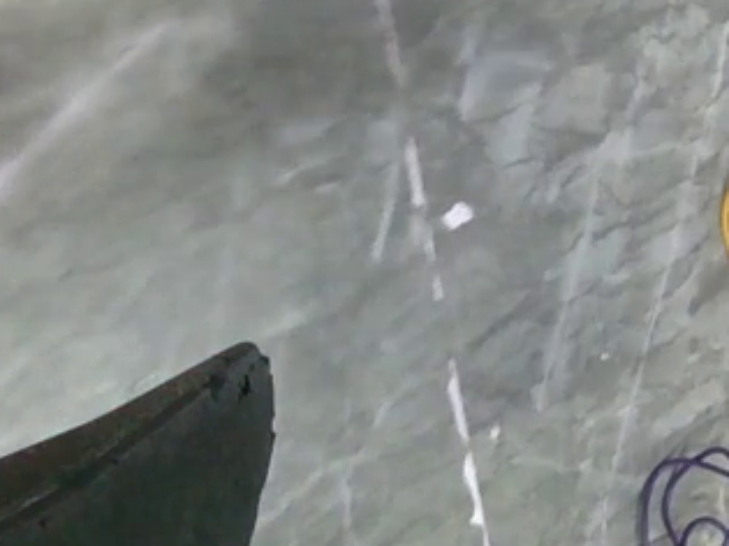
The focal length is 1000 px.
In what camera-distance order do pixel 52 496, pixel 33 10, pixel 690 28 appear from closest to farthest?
pixel 52 496 < pixel 33 10 < pixel 690 28

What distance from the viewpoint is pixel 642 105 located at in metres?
0.25

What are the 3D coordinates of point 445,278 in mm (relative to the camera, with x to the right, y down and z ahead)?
(21, 1, 250)

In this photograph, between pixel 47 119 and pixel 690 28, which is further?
pixel 690 28

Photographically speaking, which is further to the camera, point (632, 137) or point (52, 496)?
point (632, 137)

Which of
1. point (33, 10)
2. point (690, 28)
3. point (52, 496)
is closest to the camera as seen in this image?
point (52, 496)

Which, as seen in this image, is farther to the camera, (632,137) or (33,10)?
(632,137)

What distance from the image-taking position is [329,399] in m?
0.25

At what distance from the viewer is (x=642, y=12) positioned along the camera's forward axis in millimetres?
243

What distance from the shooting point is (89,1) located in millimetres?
213

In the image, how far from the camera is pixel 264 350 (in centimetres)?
24.3

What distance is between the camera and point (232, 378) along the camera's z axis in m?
0.14

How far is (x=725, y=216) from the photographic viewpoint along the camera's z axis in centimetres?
26.7

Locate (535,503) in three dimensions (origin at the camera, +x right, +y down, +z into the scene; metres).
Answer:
(0.048, 0.064, 0.276)

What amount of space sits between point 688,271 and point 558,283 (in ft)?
0.13

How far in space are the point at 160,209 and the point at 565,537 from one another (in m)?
0.14

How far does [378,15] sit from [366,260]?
5.7 centimetres

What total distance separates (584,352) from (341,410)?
2.64 inches

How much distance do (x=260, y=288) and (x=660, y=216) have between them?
4.20 inches

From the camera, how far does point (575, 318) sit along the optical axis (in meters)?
0.26

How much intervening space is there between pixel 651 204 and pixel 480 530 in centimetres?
10.0

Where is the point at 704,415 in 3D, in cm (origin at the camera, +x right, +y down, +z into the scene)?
(10.1, 4.3, 28.5)

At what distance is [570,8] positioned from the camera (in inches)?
9.38
